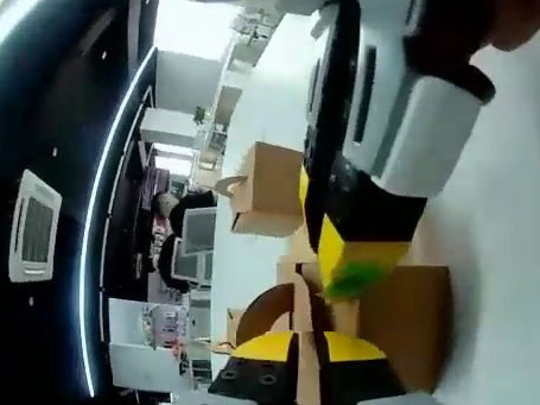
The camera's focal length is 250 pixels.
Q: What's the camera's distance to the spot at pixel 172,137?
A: 541.5 centimeters
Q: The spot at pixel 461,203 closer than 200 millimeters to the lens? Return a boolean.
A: true
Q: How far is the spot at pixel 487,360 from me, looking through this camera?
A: 8.8 centimeters
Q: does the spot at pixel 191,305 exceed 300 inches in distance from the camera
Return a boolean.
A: false
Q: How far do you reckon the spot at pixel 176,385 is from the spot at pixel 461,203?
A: 516.5 centimeters
